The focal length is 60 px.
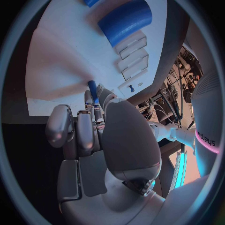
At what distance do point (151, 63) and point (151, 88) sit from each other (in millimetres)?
267

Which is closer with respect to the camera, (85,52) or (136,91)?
(85,52)

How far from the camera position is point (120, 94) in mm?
258

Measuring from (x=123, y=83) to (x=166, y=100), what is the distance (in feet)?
2.106

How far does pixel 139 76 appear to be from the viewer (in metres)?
0.183

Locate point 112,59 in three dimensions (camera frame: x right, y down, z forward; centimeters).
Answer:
(0.3, -8.5, 11.1)

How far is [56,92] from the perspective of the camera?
0.373 ft

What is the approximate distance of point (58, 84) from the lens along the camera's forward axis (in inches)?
4.00

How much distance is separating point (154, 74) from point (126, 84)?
0.476ft

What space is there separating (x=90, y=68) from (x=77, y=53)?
0.128 ft

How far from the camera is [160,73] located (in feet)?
0.741

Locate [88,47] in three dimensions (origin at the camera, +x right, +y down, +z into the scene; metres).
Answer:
(-0.034, -0.080, 0.075)

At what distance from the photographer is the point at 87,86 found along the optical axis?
0.497 feet

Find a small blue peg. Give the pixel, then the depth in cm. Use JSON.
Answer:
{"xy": [92, 87], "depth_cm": 12.3}

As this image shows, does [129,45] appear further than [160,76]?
No

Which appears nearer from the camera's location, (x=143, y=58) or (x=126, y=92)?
(x=143, y=58)

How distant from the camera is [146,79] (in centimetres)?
22.4

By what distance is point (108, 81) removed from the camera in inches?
6.57
